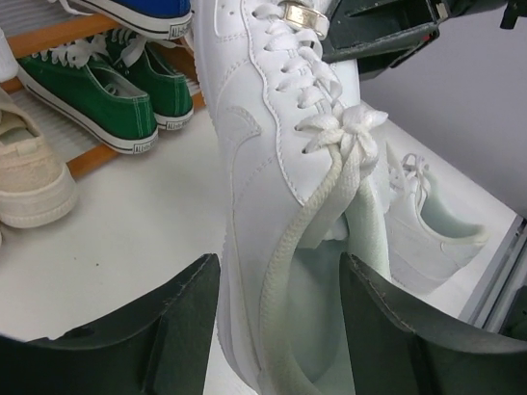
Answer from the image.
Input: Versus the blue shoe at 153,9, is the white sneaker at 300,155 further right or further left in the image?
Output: right
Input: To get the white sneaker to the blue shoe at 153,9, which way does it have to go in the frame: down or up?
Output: up
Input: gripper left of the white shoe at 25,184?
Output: No.
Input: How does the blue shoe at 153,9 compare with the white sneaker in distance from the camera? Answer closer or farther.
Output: farther
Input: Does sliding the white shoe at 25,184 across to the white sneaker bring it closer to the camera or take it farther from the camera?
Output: closer
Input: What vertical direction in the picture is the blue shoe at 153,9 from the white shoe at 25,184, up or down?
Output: up
